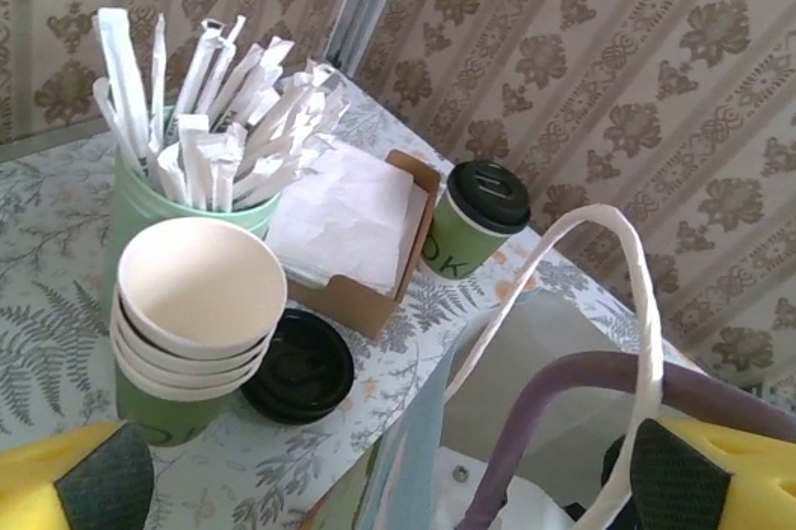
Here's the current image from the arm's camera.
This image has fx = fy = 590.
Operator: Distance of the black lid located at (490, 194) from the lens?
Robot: 55 centimetres.
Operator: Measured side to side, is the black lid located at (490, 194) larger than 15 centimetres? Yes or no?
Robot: No.
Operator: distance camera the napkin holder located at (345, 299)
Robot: That's 51 centimetres.
